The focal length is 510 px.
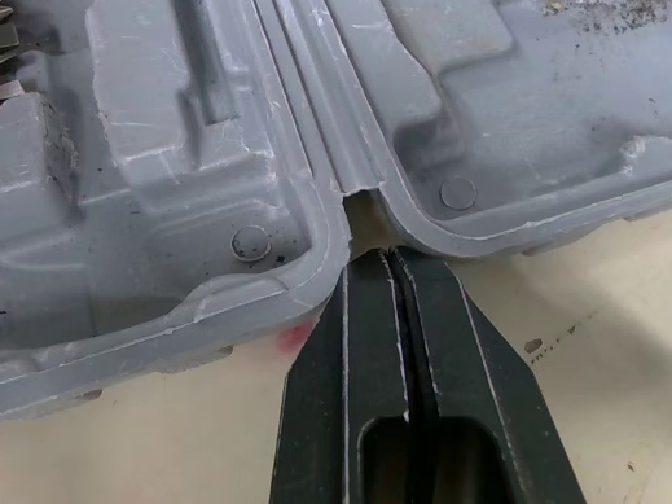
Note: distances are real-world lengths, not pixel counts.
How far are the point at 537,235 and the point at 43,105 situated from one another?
0.339ft

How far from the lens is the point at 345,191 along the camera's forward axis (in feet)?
0.30

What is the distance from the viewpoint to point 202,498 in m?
0.10

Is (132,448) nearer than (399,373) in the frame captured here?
No

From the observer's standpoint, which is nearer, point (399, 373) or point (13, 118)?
point (399, 373)

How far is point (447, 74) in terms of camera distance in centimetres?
11.7

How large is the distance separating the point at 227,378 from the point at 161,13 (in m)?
0.08

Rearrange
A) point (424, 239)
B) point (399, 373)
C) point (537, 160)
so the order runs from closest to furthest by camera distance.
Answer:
point (399, 373), point (424, 239), point (537, 160)

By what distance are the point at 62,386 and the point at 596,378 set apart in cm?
10.0

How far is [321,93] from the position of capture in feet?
0.32

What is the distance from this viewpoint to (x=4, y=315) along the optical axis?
0.334 feet

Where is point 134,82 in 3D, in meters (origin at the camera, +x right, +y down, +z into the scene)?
(-0.043, -0.036, 0.106)

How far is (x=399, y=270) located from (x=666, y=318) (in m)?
0.07

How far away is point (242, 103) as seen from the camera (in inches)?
4.17

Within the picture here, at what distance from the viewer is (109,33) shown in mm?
111

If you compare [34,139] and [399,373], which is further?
[34,139]

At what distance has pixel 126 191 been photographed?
109 mm

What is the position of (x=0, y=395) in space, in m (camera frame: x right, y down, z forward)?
(-0.052, 0.022, 0.078)

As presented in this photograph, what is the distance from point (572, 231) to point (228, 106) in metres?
0.08

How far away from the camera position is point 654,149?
0.325 feet

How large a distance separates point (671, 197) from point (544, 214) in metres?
0.03

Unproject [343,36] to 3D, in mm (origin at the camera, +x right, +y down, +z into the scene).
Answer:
(2, -47, 109)

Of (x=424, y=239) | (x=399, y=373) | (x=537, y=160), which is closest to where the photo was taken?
(x=399, y=373)
